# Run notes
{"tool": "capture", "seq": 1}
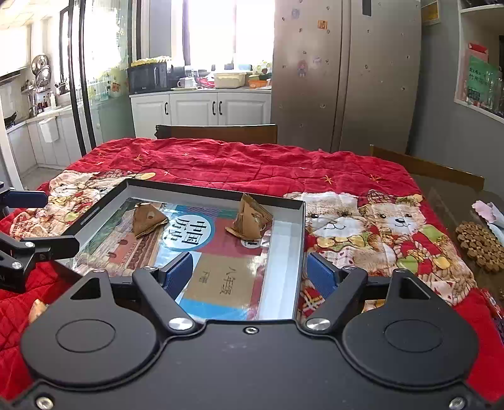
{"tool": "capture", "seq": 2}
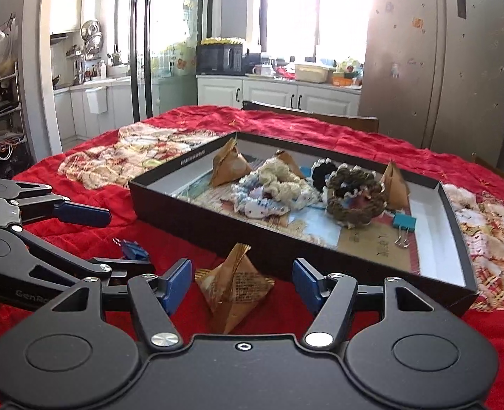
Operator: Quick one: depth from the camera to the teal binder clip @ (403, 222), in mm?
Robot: 249
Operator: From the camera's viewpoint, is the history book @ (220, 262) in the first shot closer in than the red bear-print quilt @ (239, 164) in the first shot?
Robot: yes
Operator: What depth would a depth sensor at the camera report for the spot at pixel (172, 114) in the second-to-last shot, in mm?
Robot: 1881
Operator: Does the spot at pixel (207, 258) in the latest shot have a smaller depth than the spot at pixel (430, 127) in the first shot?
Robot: yes
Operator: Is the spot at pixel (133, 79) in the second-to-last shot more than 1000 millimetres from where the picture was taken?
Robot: yes
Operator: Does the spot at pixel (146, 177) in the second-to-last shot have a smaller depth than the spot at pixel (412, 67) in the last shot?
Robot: yes
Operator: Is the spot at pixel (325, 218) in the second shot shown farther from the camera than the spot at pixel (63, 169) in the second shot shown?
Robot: no
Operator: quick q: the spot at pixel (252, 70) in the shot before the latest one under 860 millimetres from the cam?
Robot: no
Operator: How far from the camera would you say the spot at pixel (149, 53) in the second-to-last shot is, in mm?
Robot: 1974
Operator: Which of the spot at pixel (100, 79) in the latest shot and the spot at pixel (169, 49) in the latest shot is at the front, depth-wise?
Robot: spot at pixel (169, 49) in the latest shot
